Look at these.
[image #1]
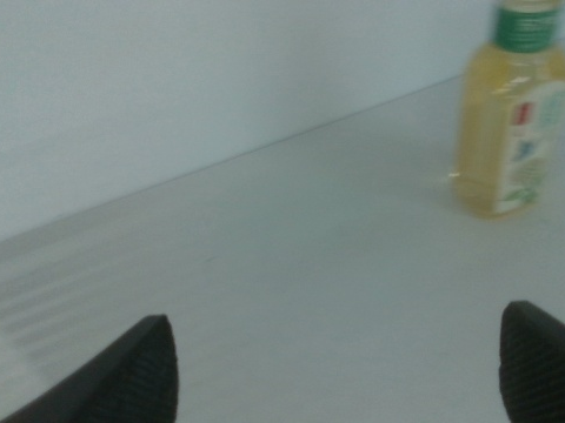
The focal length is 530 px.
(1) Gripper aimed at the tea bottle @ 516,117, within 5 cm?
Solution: no
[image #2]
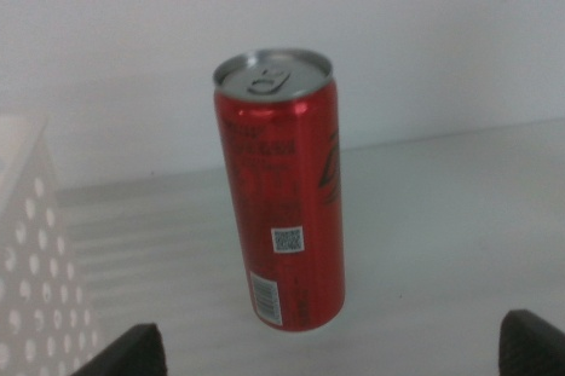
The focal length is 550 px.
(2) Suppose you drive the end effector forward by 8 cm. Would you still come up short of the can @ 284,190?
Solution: yes
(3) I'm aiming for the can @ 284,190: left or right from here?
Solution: left
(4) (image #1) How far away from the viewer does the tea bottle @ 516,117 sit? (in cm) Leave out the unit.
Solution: 35.8
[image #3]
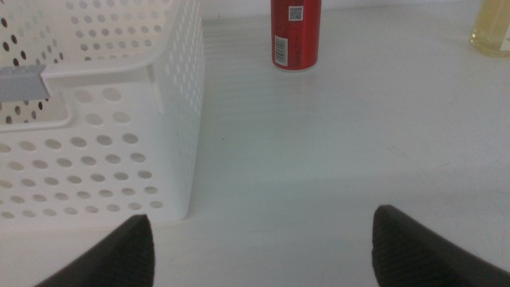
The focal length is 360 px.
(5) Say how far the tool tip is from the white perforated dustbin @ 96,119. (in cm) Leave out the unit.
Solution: 13.2
